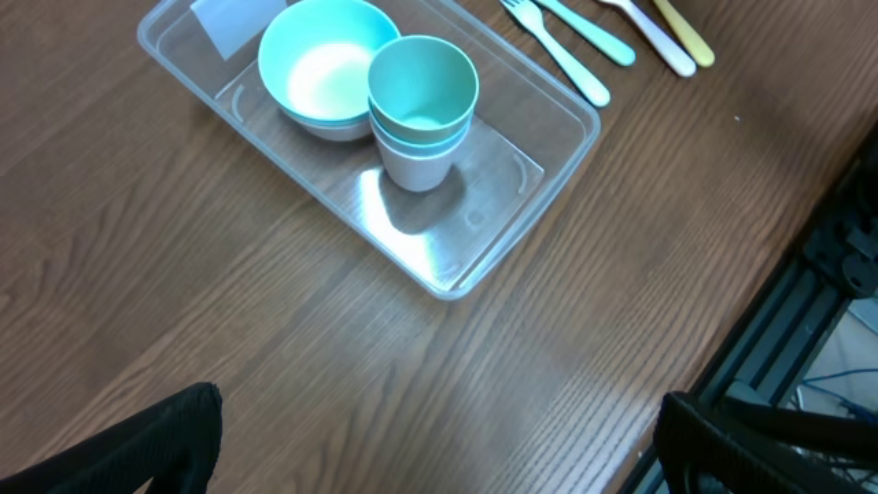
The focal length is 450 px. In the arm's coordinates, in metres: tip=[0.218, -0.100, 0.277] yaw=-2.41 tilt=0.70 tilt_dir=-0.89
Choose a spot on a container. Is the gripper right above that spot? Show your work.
Container: pixel (446, 231)
Spot straight below the gripper: (420, 370)
Offset right in the image ≈ 0.021 m
Offset up in the image ≈ 0.122 m
Image right, in the arm's axes = (cos(yaw), sin(yaw)) = (cos(-2.41), sin(-2.41)) = (-0.744, -0.668)
Image up, in the arm's axes = (-sin(yaw), cos(yaw)) = (0.668, -0.744)
Move = offset right × image right + offset up × image up = 0.021 × (-0.744, -0.668) + 0.122 × (0.668, -0.744) = (0.066, -0.105) m
Goal = tip + move = (0.218, -0.100) + (0.066, -0.105) = (0.284, -0.205) m
Distance to move = √(0.066² + (-0.105)²) = 0.124 m
Lined up (within 0.02 m)? 0.124 ≥ 0.02, so no
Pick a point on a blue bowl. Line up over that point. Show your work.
Blue bowl: pixel (324, 36)
Spot straight below the gripper: (420, 370)
Offset right in the image ≈ -0.096 m
Offset up in the image ≈ 0.296 m
Image right, in the arm's axes = (cos(yaw), sin(yaw)) = (cos(-2.41), sin(-2.41)) = (-0.744, -0.668)
Image up, in the arm's axes = (-sin(yaw), cos(yaw)) = (0.668, -0.744)
Move = offset right × image right + offset up × image up = -0.096 × (-0.744, -0.668) + 0.296 × (0.668, -0.744) = (0.269, -0.156) m
Goal = tip + move = (0.218, -0.100) + (0.269, -0.156) = (0.487, -0.256) m
Distance to move = √(0.269² + (-0.156)²) = 0.311 m
Lined up already (within 0.02 m)? 0.311 ≥ 0.02, so no
